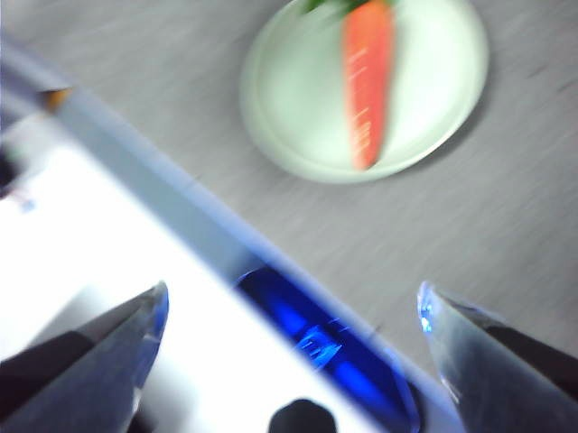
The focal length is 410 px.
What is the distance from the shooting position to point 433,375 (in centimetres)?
29.7

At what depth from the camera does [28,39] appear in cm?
51.8

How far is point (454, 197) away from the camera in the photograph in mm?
322

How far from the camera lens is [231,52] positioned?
1.378ft

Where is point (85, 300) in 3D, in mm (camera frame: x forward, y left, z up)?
(392, 202, -82)

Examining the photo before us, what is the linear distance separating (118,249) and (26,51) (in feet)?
1.033

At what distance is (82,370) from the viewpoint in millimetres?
85

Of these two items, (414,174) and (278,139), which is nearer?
(414,174)

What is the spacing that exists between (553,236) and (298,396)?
22.2 centimetres

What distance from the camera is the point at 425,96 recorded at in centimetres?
34.5

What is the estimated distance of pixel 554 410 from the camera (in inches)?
3.02

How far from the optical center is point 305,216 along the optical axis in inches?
13.97

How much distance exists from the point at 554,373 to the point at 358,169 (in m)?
0.270

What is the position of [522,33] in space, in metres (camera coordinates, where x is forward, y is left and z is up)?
(0.338, -0.187, 0.151)

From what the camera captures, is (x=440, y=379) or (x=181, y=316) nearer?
(x=440, y=379)

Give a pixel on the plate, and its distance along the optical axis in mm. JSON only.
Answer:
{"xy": [424, 98], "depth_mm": 345}

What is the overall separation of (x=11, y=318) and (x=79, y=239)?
0.348 feet
